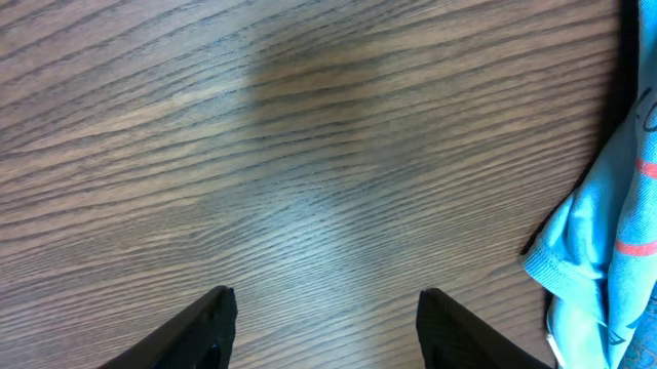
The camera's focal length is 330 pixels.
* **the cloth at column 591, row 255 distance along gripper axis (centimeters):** 8.9
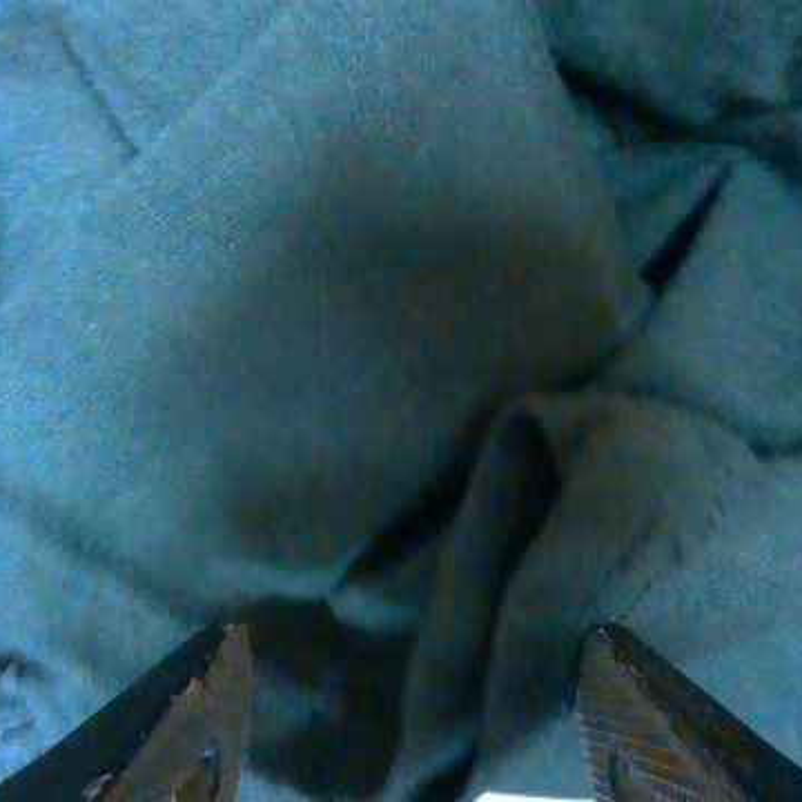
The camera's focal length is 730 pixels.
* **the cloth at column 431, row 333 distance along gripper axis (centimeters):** 2.1
